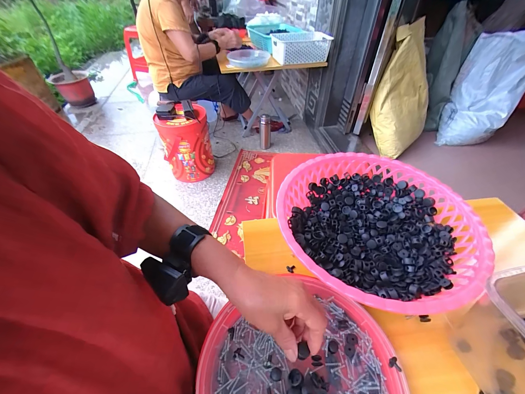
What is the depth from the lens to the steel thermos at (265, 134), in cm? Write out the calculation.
Edge pixels: (265, 114), (265, 149)
True size across the line of sight ≈ 23.3 cm
Size in the image = 149 - 114 = 35 px
Focal length ≈ 230 px
Distance = focal length * true size / size in the image = 230 * 23.3 / 35 = 153.1 cm
